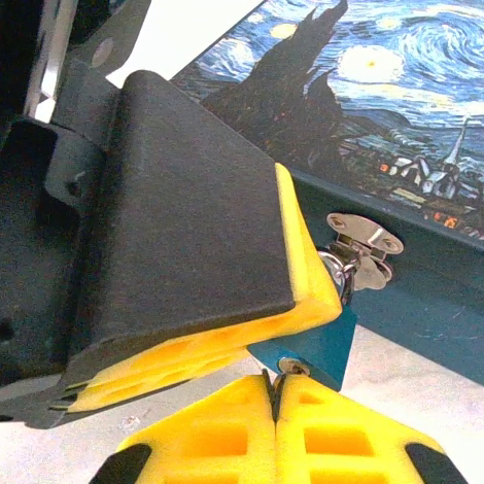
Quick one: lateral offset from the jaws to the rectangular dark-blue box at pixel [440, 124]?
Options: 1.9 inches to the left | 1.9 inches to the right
1.9 inches to the right
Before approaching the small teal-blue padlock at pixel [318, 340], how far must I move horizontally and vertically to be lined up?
0.4 inches to the right / 0.4 inches up
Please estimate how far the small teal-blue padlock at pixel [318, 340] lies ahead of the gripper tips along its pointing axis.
0.3 inches
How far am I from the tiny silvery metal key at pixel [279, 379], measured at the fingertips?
0.3 inches
